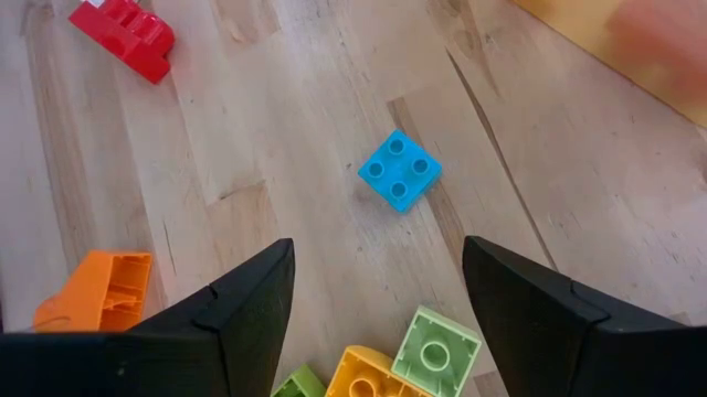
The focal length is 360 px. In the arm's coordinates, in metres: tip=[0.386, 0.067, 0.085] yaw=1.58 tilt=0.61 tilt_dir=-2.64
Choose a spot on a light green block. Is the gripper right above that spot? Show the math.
Light green block: at (437, 348)
Spot straight below the gripper: (423, 258)
Offset right in the image ≈ 0.008 m
Offset up in the image ≈ -0.042 m
Image right, in the arm's axes = (cos(yaw), sin(yaw)) = (cos(1.58), sin(1.58)) = (-0.009, 1.000)
Image up, in the arm's axes = (-sin(yaw), cos(yaw)) = (-1.000, -0.009)
Move = offset right × image right + offset up × image up = 0.008 × (-0.009, 1.000) + (-0.042) × (-1.000, -0.009) = (0.042, 0.008) m
New position = tip + move = (0.386, 0.067) + (0.042, 0.008) = (0.428, 0.075) m
Distance to move = √(0.042² + 0.008²) = 0.043 m
Lined up (within 0.02 m)? 0.043 ≥ 0.02, so no
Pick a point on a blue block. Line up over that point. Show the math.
Blue block: at (398, 169)
Spot straight below the gripper: (423, 258)
Offset right in the image ≈ -0.009 m
Offset up in the image ≈ 0.045 m
Image right, in the arm's axes = (cos(yaw), sin(yaw)) = (cos(1.58), sin(1.58)) = (-0.009, 1.000)
Image up, in the arm's axes = (-sin(yaw), cos(yaw)) = (-1.000, -0.009)
Move = offset right × image right + offset up × image up = -0.009 × (-0.009, 1.000) + 0.045 × (-1.000, -0.009) = (-0.045, -0.009) m
New position = tip + move = (0.386, 0.067) + (-0.045, -0.009) = (0.341, 0.058) m
Distance to move = √((-0.045)² + (-0.009)²) = 0.046 m
Already lined up (within 0.02 m)? 0.046 ≥ 0.02, so no
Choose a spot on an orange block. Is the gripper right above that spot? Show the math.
Orange block: at (101, 291)
Spot straight below the gripper: (423, 258)
Offset right in the image ≈ -0.181 m
Offset up in the image ≈ -0.021 m
Image right, in the arm's axes = (cos(yaw), sin(yaw)) = (cos(1.58), sin(1.58)) = (-0.009, 1.000)
Image up, in the arm's axes = (-sin(yaw), cos(yaw)) = (-1.000, -0.009)
Move = offset right × image right + offset up × image up = -0.181 × (-0.009, 1.000) + (-0.021) × (-1.000, -0.009) = (0.023, -0.181) m
New position = tip + move = (0.386, 0.067) + (0.023, -0.181) = (0.409, -0.114) m
Distance to move = √(0.023² + (-0.181)²) = 0.182 m
Lined up (within 0.02 m)? 0.182 ≥ 0.02, so no
